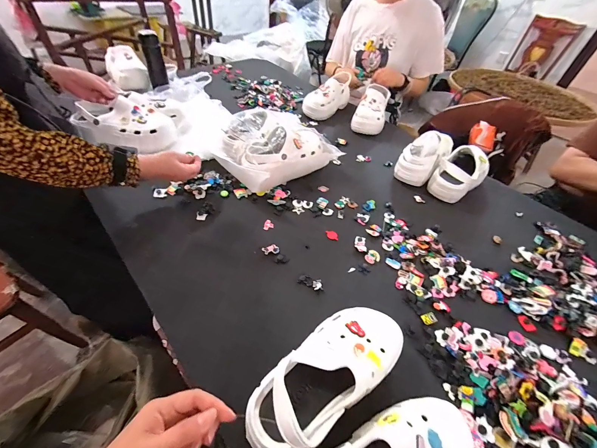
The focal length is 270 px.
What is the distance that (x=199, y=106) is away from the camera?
882 millimetres

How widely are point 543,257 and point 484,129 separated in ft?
3.329

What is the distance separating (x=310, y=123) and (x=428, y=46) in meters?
0.675

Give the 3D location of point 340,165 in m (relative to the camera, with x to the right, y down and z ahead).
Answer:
(0.129, -0.180, 0.822)

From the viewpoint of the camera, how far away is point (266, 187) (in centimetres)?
68.7

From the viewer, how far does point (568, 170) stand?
86.0cm

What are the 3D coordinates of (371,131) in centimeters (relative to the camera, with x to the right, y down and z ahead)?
(25.6, -32.2, 93.2)

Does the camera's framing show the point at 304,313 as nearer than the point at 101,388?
Yes

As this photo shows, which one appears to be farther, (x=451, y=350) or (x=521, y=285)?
(x=521, y=285)

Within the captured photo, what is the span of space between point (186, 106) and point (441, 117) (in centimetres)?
149.1

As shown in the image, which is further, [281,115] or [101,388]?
[101,388]

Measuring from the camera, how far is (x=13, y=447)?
744mm

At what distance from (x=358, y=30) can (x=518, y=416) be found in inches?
54.28

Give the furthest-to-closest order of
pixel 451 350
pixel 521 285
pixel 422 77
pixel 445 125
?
1. pixel 445 125
2. pixel 422 77
3. pixel 521 285
4. pixel 451 350

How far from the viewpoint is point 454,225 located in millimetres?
685

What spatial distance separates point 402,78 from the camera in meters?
1.109

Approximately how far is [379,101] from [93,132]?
874 mm

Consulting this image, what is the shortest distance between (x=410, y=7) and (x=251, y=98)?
0.730 meters

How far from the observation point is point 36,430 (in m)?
0.779

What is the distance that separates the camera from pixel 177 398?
0.872 ft

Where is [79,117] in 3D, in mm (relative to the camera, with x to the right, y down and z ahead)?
(-580, -281, 710)

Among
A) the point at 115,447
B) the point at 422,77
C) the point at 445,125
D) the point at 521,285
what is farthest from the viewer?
the point at 445,125

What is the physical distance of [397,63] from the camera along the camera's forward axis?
118.4cm
